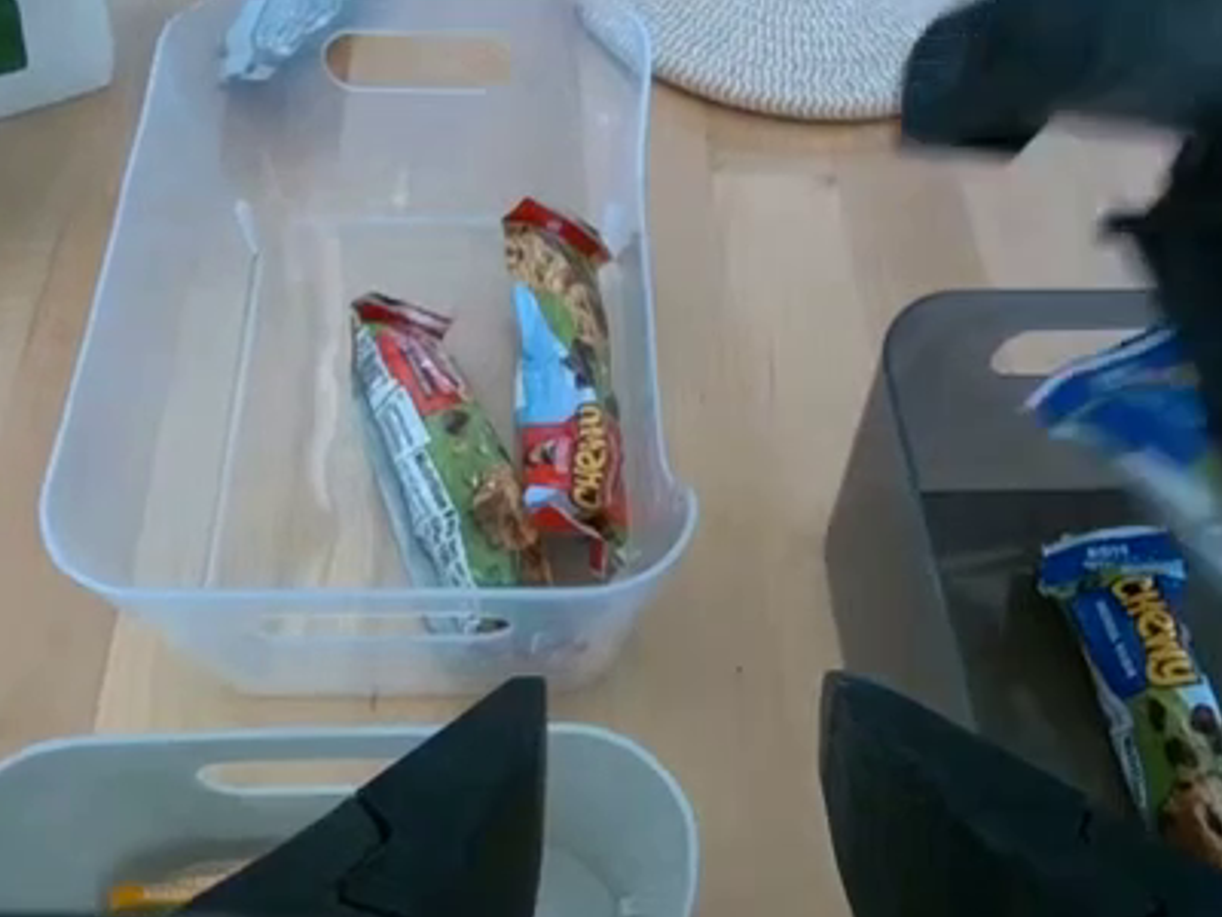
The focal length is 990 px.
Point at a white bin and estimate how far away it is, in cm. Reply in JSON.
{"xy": [325, 187], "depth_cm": 36.3}
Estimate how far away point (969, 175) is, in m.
0.384
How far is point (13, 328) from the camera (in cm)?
32.8
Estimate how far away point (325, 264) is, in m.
0.345
